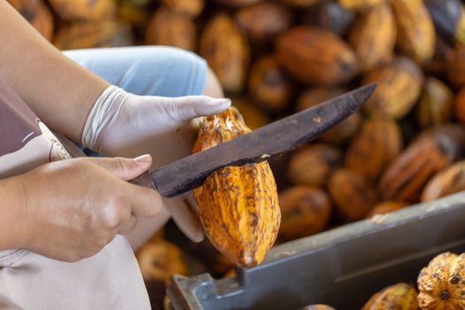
**open gripper how much for the white latex glove?**
10.5 cm.

**Whats the length of the brown cacao pod at x=236, y=197**
14.1 cm.

**Tell me the width of the brown cacao pod at x=236, y=197 in the real world.**
7.1 cm.

